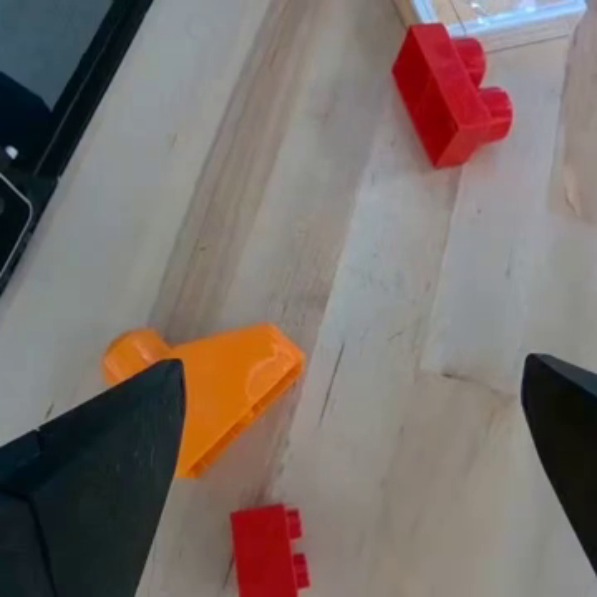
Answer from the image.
Question: Given the wrist camera frame, should the end effector be moved up or down to point directly at the red block at [460, 113]?
1: down 2: up
Answer: 2: up

Question: Is the orange toy still farther away than 19 cm along the line the tool tip is pointing?
1: Yes 2: No
Answer: 2: No

Question: Tell me the sideways distance I'd have to cover to line up with the orange toy.
1: right by 3.8 cm 2: left by 3.8 cm
Answer: 2: left by 3.8 cm

Question: How much do the fingers need to go left or right to get in line with the red block at [460, 113]?
1: left by 5.5 cm 2: right by 5.5 cm
Answer: 2: right by 5.5 cm

